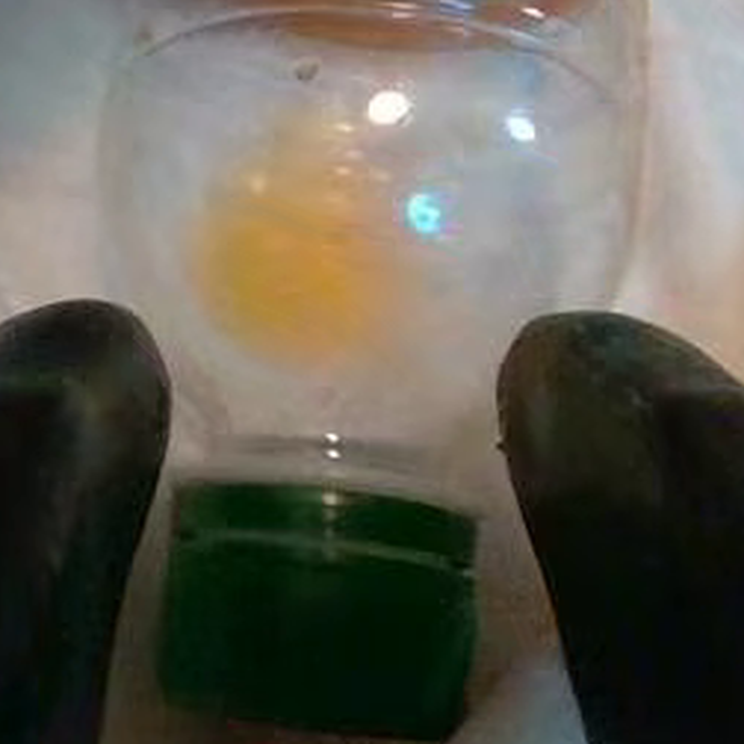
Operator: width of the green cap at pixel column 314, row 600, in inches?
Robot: 1.1 in
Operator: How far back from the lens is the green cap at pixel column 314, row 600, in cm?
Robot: 10.6 cm
